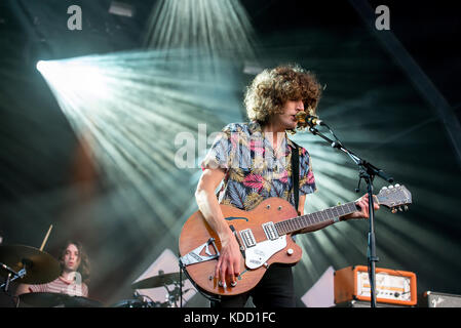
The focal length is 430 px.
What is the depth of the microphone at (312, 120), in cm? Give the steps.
Opposite edges: (297, 125), (323, 121)
Real size across the view ≈ 18.3 cm
Size in pixels = √((323 - 297)² + (125 - 121)²) = 26 px
Distance from the camera = focal length × real size / size in pixels = 430 × 18.3 / 26 = 302.7 cm
